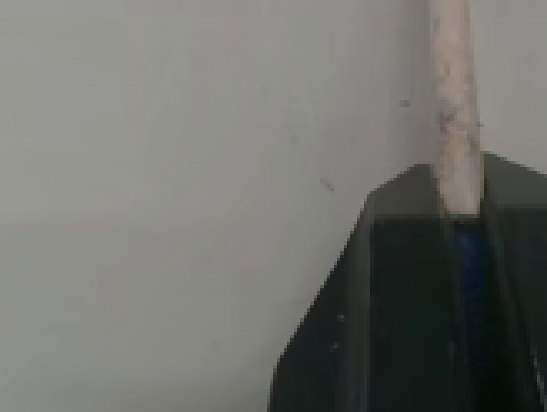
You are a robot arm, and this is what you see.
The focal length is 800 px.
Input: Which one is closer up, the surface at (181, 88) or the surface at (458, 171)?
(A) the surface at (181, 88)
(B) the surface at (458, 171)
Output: (B)
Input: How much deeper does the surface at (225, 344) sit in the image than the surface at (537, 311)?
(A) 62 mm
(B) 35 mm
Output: (B)
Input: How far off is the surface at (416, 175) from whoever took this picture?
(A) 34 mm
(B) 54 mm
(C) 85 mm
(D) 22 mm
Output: (C)
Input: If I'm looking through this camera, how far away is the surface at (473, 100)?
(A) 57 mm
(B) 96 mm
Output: (B)
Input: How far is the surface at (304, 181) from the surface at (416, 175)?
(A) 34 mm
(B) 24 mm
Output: (B)
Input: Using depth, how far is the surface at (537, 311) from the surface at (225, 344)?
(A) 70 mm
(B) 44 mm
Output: (B)
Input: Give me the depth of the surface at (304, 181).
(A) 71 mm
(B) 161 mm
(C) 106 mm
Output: (C)
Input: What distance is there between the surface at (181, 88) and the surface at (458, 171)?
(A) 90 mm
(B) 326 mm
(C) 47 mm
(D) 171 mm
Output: (C)
